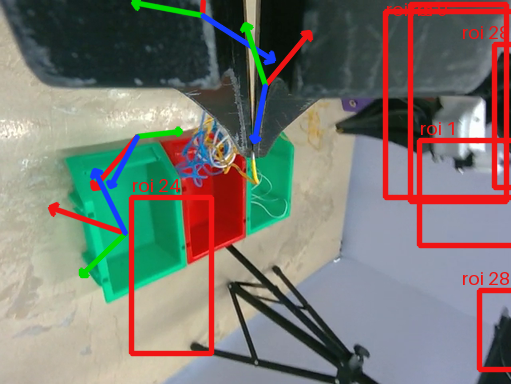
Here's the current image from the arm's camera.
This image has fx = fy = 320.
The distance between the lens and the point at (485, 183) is 752 millimeters.
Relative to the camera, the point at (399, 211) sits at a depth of 921 millimeters.
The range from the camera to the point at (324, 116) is 752 millimeters.
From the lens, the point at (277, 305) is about 854 millimeters away.
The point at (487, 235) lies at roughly 777 millimeters from the camera.
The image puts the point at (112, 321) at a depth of 498 millimeters.
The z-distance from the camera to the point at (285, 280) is 719 millimeters.
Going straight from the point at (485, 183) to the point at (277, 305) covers 606 millimeters.
